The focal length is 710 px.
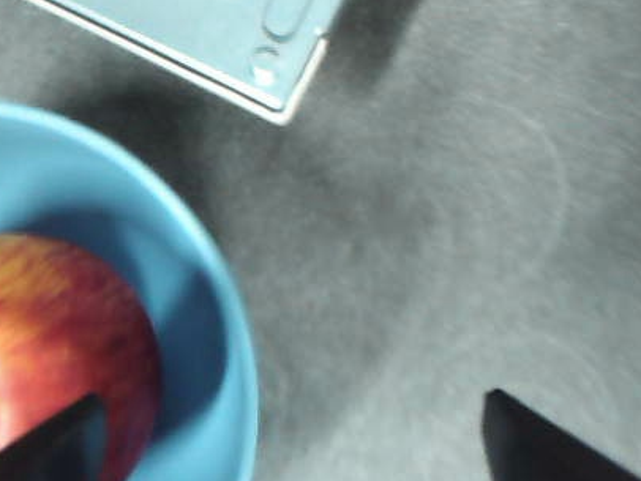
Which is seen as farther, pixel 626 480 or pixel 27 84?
pixel 27 84

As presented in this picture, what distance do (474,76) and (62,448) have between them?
135mm

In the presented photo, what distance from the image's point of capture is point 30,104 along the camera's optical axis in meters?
0.197

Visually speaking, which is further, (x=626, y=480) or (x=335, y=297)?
(x=335, y=297)

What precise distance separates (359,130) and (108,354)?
3.43 inches

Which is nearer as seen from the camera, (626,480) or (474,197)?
(626,480)

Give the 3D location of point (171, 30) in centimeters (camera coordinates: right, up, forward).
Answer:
(-3.2, 4.5, 15.0)

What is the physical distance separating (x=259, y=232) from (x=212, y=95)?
4.0cm

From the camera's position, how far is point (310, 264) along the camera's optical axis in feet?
0.623

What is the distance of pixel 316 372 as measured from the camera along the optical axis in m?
0.190

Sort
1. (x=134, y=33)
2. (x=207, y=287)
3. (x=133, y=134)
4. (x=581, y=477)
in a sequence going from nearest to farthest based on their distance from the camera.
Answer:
(x=581, y=477), (x=134, y=33), (x=207, y=287), (x=133, y=134)

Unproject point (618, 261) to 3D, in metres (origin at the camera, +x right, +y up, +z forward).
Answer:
(0.074, -0.005, 0.182)

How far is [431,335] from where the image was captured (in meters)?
0.187

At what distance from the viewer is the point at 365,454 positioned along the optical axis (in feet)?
0.621

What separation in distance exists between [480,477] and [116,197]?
0.384 feet

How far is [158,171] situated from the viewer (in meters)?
0.194

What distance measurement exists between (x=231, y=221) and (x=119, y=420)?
0.216ft

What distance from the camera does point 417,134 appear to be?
0.187 m

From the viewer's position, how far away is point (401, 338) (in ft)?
0.616

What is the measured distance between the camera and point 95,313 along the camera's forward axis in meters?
0.146

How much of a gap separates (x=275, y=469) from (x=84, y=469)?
90mm

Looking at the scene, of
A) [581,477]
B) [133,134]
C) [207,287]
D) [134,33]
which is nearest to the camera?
[581,477]

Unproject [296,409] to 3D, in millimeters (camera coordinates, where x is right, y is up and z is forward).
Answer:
(-7, -45, 191)
